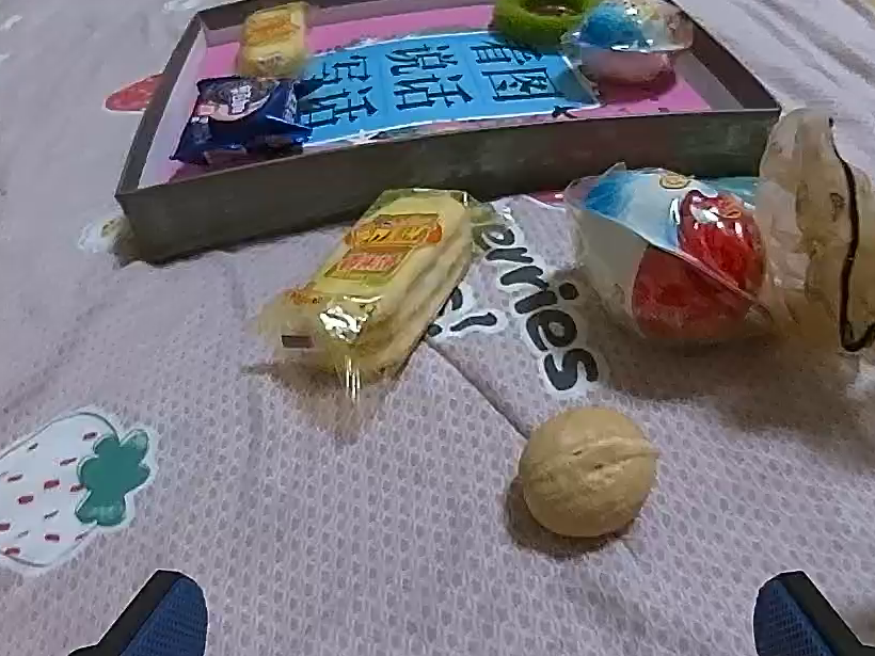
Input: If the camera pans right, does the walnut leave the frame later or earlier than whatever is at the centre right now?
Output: Later.
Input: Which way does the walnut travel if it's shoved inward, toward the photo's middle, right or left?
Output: Left.
